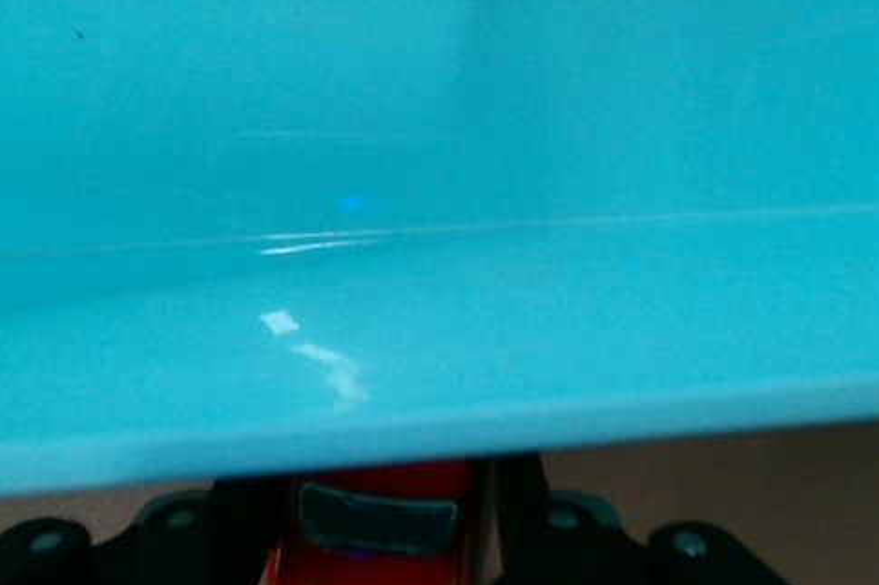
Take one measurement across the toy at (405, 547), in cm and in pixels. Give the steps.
Actual size ≈ 3.7 cm
Edge pixels: (276, 547), (475, 547)
Size in pixels = 475 - 276 = 199 px
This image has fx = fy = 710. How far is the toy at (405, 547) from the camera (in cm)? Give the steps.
Distance = focal length × actual size / size in pixels = 710 × 3.7 / 199 = 13.2 cm
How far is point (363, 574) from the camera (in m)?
0.13
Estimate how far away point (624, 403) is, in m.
0.07
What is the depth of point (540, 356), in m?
0.09
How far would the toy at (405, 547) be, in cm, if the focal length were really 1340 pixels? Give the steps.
Distance = focal length × actual size / size in pixels = 1340 × 3.7 / 199 = 24.9 cm
